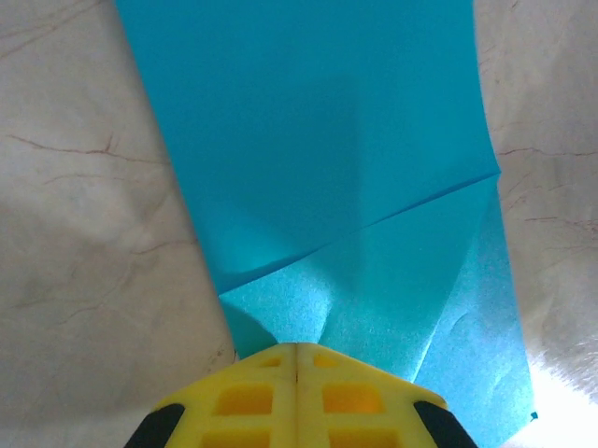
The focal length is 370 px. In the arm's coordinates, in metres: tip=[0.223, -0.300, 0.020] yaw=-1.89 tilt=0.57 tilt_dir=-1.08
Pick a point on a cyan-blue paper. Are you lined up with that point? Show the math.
Cyan-blue paper: pixel (322, 121)
Spot straight below the gripper: (292, 359)
Offset right in the image ≈ 0.007 m
Offset up in the image ≈ 0.061 m
Image right, in the arm's axes = (cos(yaw), sin(yaw)) = (cos(-1.89), sin(-1.89)) = (-0.314, -0.949)
Image up, in the arm's axes = (-sin(yaw), cos(yaw)) = (0.949, -0.314)
Move = offset right * image right + offset up * image up = 0.007 * (-0.314, -0.949) + 0.061 * (0.949, -0.314) = (0.056, -0.026) m
Target = tip + move = (0.223, -0.300) + (0.056, -0.026) = (0.279, -0.326) m
Distance to move = sqrt(0.056^2 + (-0.026)^2) = 0.062 m
Lined up (within 0.02 m)? 0.062 >= 0.02, so no
